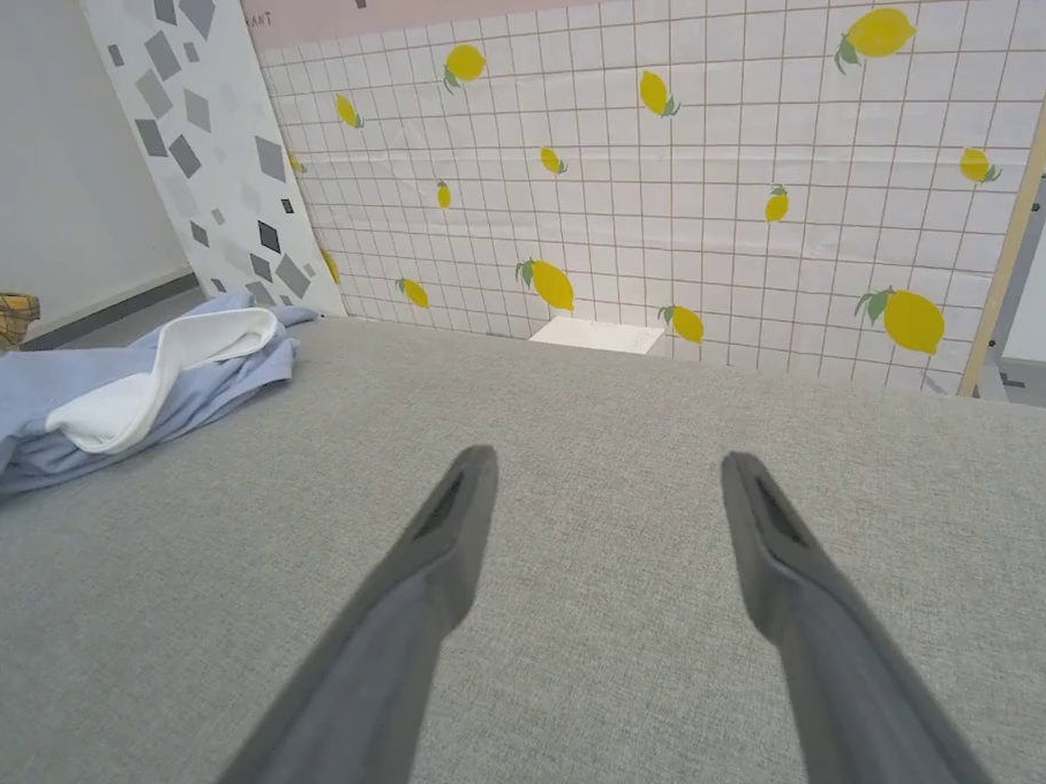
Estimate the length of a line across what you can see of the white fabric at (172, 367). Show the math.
Real size ≈ 15.1 cm
Opposite edges: (74, 442), (251, 308)
Apparent size = √((251 - 74)² + (442 - 308)²) = 222 px
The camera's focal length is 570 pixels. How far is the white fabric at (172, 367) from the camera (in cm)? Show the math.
Depth = focal length · real size / apparent size = 570 · 15.1 / 222 = 38.8 cm
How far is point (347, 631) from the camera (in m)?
0.069
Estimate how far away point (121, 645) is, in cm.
25.4
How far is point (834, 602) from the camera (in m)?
0.075
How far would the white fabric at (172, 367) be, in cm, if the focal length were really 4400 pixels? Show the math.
Depth = focal length · real size / apparent size = 4400 · 15.1 / 222 = 299.3 cm
